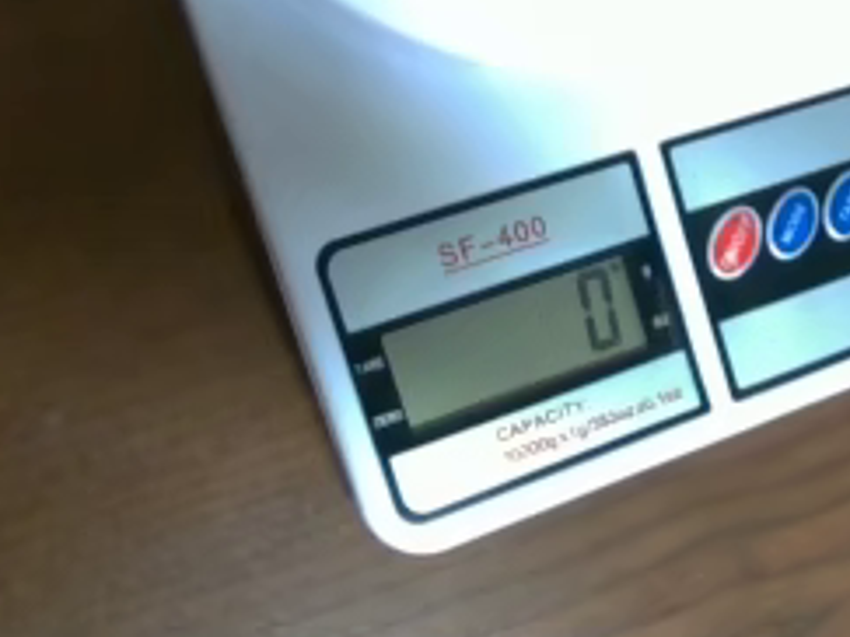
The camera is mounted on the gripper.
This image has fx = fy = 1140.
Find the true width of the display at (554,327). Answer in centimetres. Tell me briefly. Around 1.9 centimetres, I'd say.
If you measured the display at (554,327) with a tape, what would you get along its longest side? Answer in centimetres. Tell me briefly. I make the display at (554,327) about 5.1 centimetres.
